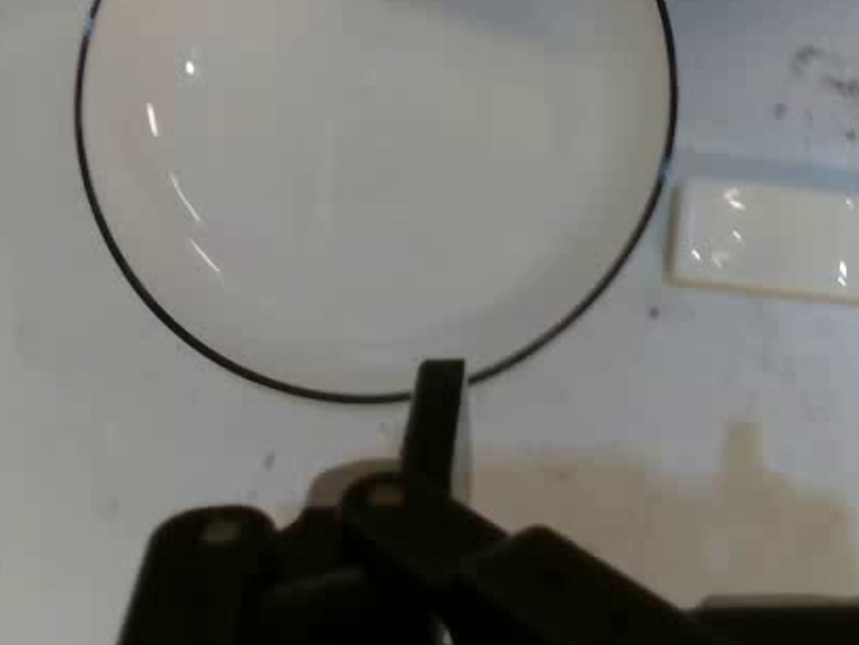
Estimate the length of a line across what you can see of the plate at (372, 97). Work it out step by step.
Physical size ≈ 17.8 cm
Opposite edges: (76, 97), (675, 97)
Size in the image = 675 - 76 = 599 px
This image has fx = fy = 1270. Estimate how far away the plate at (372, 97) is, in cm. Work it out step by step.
Depth = focal length × physical size / size in the image = 1270 × 17.8 / 599 = 37.7 cm
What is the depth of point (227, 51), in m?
0.40
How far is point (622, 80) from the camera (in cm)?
37.7
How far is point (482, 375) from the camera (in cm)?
36.8
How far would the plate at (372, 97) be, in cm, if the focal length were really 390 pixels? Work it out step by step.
Depth = focal length × physical size / size in the image = 390 × 17.8 / 599 = 11.6 cm
